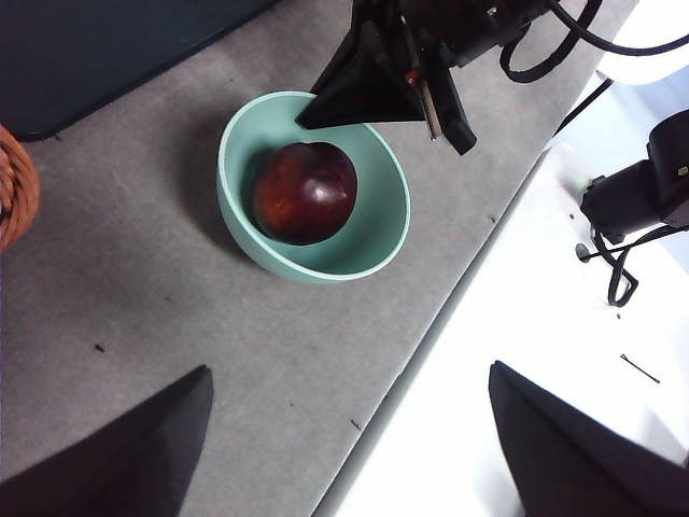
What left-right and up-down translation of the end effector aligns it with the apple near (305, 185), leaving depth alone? 2.8 cm left / 1.2 cm up
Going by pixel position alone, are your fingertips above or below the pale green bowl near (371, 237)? below
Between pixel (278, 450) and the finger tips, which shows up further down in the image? pixel (278, 450)
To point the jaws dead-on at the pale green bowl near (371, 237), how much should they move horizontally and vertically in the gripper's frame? 1.2 cm right / 2.8 cm down
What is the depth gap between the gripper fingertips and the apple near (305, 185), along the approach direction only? 17.2 cm
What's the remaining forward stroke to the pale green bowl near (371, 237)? 19.9 cm
